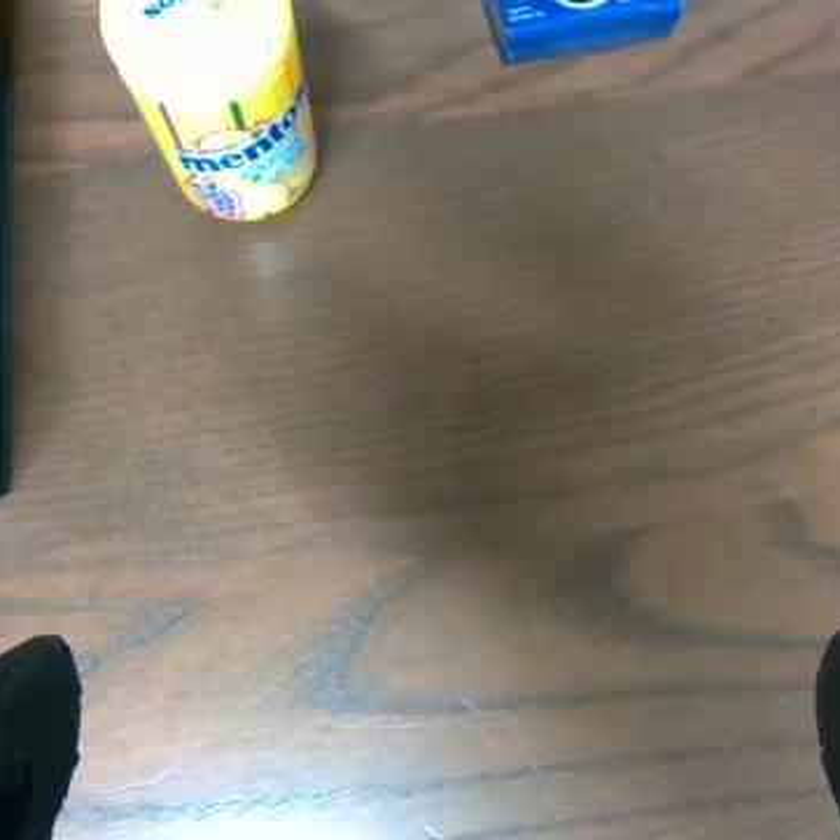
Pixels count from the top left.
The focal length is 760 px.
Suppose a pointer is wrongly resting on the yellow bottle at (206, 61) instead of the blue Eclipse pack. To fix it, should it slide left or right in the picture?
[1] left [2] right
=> 2
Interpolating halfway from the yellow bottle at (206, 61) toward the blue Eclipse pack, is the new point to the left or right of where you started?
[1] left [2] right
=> 2
